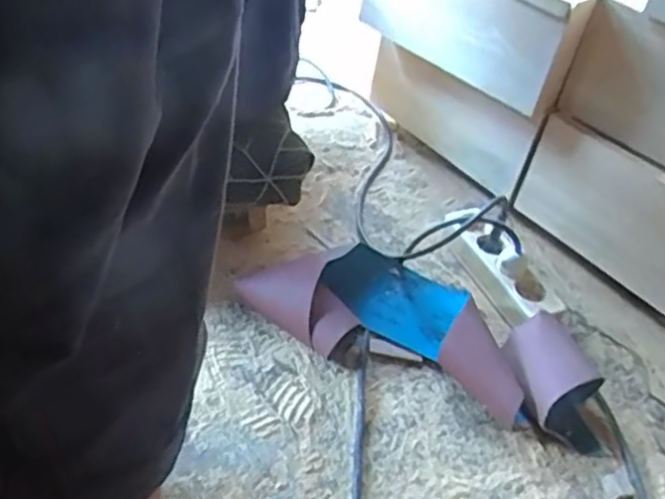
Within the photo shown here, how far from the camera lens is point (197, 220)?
0.28m

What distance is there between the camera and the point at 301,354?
0.76 metres

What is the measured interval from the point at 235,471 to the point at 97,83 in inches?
20.42

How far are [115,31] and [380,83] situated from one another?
0.89 meters

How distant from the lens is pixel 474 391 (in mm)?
752

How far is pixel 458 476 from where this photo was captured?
68.5 centimetres

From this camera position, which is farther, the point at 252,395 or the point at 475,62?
the point at 475,62

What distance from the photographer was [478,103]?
0.95 m

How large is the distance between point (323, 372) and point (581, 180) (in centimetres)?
40.2

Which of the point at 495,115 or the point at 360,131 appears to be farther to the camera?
the point at 360,131

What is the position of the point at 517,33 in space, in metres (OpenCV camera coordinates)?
(0.220, -0.258, 0.851)

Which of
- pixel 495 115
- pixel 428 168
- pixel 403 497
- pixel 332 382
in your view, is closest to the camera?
pixel 403 497

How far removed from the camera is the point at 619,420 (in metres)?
0.76

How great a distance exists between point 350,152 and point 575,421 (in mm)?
503

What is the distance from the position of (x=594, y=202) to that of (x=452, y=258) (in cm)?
18.2

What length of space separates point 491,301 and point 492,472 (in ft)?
0.75

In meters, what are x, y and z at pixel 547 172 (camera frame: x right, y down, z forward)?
(0.273, -0.098, 0.911)

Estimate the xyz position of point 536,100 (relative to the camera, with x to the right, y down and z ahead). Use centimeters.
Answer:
(23.5, -17.2, 82.4)

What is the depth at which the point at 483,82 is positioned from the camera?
2.954 feet

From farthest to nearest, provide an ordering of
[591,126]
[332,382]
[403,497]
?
[591,126], [332,382], [403,497]

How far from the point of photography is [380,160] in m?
1.03

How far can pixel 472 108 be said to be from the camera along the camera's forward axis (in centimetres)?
96.1

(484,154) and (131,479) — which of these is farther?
(484,154)
